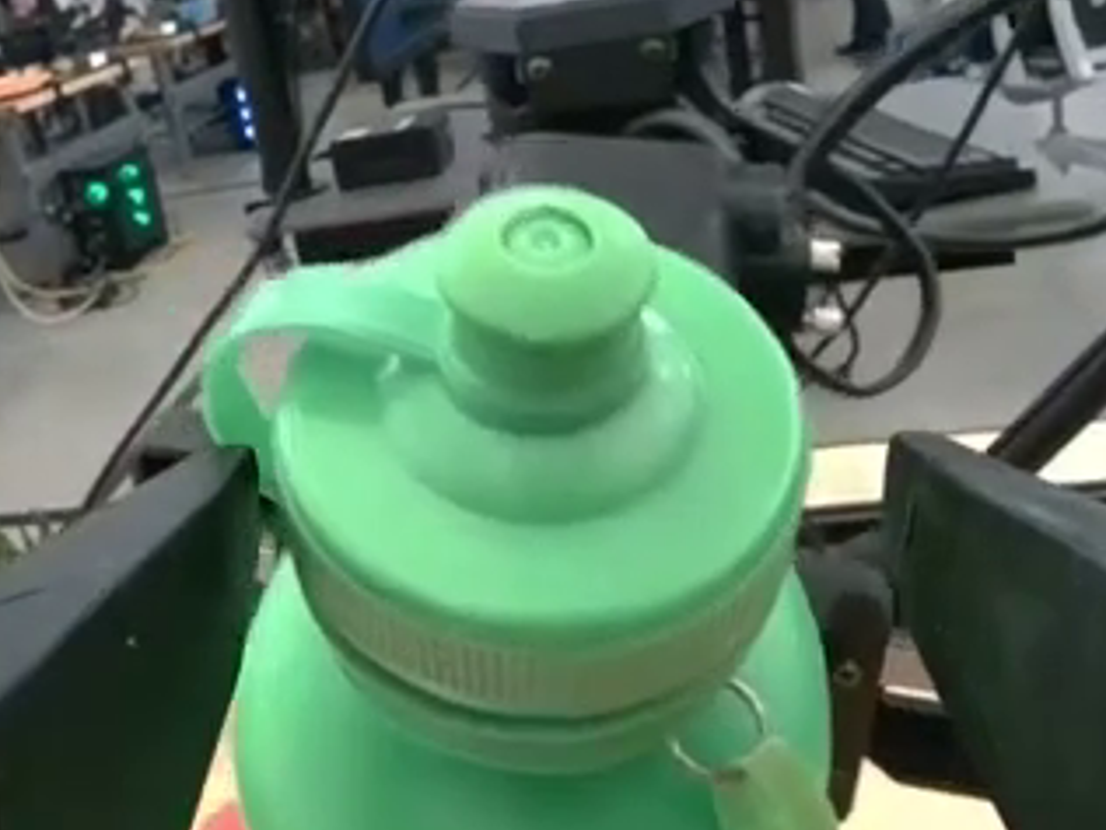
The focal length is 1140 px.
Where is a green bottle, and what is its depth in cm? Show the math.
Position in the image: (537, 684)
Edges: (279, 571), (792, 532)
Span in pixels = sqrt((792 - 279)^2 + (571 - 532)^2) = 514 px
Actual span: about 4.4 cm
Distance from the camera = focal length * actual span / span in pixels = 1140 * 4.4 / 514 = 9.8 cm
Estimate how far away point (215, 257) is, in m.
4.78
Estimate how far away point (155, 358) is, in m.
3.78
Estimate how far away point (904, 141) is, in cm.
108.1
